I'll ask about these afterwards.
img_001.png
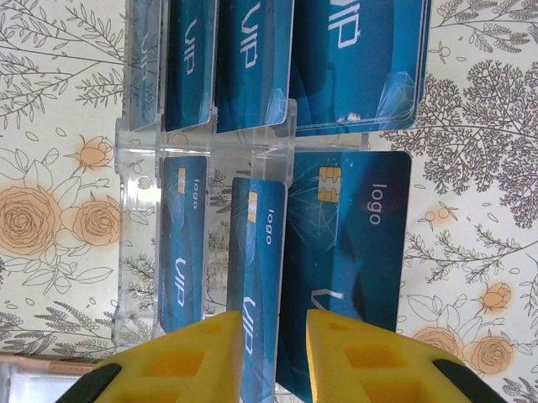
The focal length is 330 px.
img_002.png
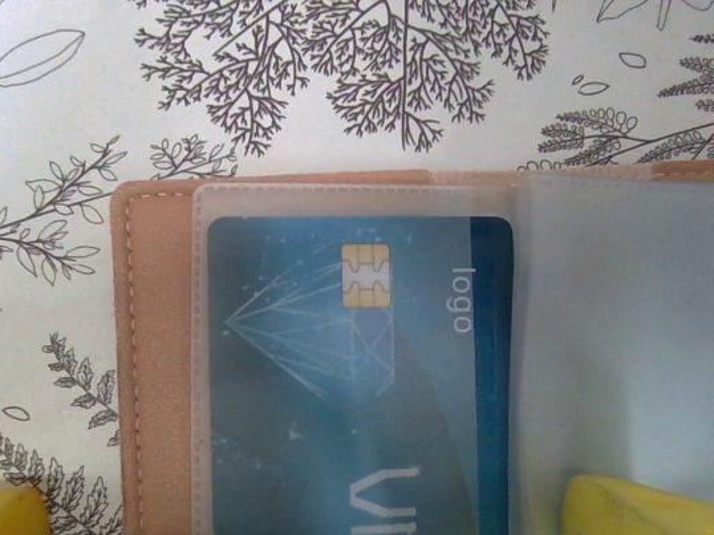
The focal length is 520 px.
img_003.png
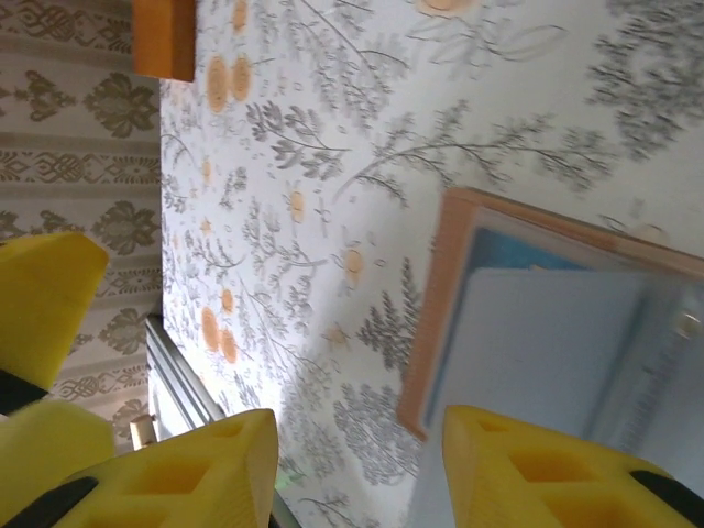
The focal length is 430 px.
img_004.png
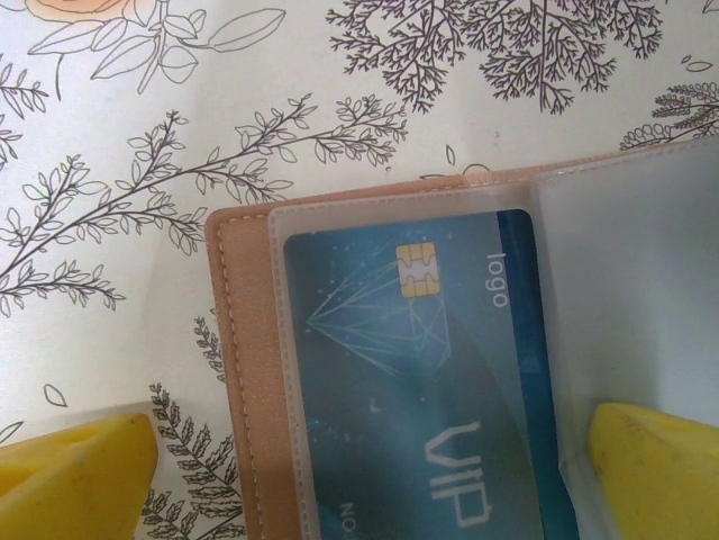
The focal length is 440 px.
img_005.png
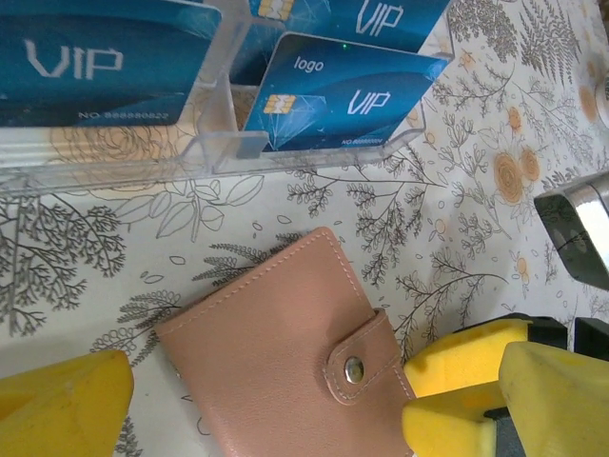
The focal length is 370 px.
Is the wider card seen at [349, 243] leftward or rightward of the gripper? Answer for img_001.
right
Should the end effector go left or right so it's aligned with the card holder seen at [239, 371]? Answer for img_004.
left
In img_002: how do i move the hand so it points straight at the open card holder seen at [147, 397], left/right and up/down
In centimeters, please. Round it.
left 3, then up 2
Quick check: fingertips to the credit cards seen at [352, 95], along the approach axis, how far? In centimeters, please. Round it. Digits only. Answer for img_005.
9
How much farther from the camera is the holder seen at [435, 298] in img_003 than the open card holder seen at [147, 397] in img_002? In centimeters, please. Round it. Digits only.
7
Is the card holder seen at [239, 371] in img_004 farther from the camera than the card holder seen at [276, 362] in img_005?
Nope.
